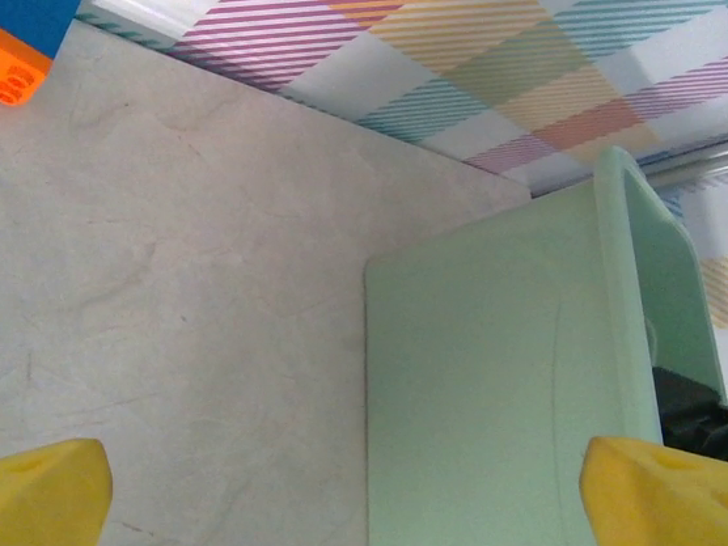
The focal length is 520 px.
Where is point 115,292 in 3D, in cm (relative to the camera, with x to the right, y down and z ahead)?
(-12.4, 1.0, 25.0)

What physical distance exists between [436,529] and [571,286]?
0.547 ft

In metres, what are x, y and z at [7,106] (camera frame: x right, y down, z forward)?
(-0.164, -0.076, 0.226)

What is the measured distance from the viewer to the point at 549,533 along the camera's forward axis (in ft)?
0.867

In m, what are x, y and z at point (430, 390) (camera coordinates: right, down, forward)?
(0.043, 0.076, 0.336)

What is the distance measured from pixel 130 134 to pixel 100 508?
9.10 inches

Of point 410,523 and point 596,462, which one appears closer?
point 596,462

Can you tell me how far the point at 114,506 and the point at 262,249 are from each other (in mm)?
165

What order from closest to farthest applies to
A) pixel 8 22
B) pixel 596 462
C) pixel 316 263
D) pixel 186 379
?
pixel 596 462 → pixel 8 22 → pixel 186 379 → pixel 316 263

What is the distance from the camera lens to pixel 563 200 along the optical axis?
0.981 feet

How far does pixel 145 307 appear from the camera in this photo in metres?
0.261

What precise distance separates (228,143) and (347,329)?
0.154 metres

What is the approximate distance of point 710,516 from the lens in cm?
6.5

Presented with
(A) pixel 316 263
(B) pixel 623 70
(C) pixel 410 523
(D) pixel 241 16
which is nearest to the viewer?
(D) pixel 241 16

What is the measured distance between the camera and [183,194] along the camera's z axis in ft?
0.954

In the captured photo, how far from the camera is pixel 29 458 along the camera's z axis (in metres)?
0.079

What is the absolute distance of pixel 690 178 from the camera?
0.662m

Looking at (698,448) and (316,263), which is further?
(316,263)

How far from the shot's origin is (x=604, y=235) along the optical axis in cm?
26.6

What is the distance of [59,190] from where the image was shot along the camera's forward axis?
0.237 meters

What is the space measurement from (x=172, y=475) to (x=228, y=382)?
5.7 centimetres

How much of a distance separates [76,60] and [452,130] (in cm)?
33.6

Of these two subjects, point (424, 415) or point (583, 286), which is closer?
point (583, 286)
